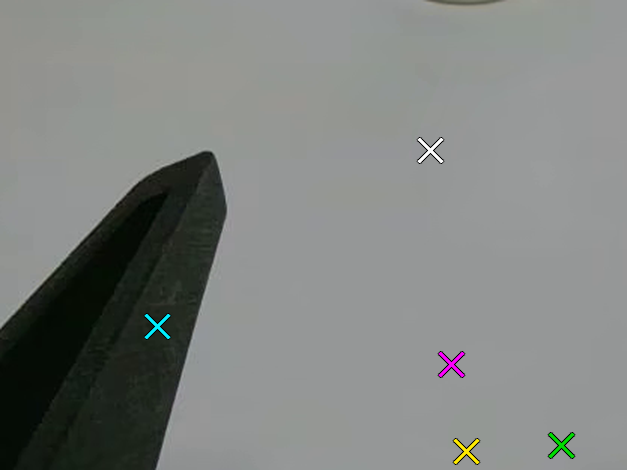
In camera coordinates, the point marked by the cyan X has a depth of 4.0 inches.
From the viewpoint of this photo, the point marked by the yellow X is 9.3 inches away.
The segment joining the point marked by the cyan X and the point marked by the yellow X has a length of 5.9 inches.
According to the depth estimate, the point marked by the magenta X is 10.2 inches from the camera.
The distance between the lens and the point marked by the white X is 13.2 inches.
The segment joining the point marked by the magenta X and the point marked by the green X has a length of 1.5 inches.
